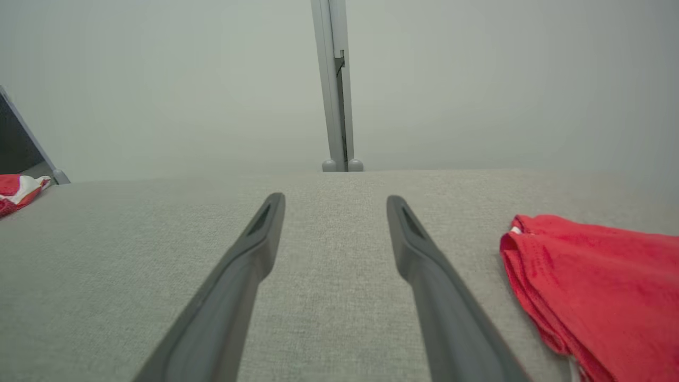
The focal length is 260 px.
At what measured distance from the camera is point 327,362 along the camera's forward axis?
15.9cm

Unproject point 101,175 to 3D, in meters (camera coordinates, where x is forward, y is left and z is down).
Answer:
(0.838, 0.787, -0.038)

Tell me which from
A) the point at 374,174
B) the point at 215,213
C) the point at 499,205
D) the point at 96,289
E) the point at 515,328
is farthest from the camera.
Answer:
the point at 374,174

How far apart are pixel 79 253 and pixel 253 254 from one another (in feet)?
1.068

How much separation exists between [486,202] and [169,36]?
71.6 cm

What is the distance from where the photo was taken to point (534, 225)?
0.220 metres

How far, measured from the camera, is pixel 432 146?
627 millimetres

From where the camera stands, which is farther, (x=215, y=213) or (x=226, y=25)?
(x=226, y=25)

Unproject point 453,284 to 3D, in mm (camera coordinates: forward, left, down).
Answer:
(68, -31, 26)

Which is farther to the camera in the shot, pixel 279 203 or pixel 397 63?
pixel 397 63

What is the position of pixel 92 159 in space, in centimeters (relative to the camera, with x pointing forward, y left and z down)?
(80.9, 79.4, -8.7)

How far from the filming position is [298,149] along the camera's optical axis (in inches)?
26.95

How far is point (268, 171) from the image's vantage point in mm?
728

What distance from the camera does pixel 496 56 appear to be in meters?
0.506

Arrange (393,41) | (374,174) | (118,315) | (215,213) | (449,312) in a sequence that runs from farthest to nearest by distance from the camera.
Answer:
(393,41) > (374,174) > (215,213) > (118,315) > (449,312)

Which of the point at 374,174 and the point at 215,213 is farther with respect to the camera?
the point at 374,174

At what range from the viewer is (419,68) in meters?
0.541

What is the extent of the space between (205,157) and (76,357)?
629mm

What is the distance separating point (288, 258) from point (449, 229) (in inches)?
6.12

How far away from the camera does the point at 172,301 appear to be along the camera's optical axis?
20.8 centimetres

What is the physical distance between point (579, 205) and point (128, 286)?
457 mm

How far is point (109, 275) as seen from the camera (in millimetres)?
238

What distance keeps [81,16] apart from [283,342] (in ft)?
2.819
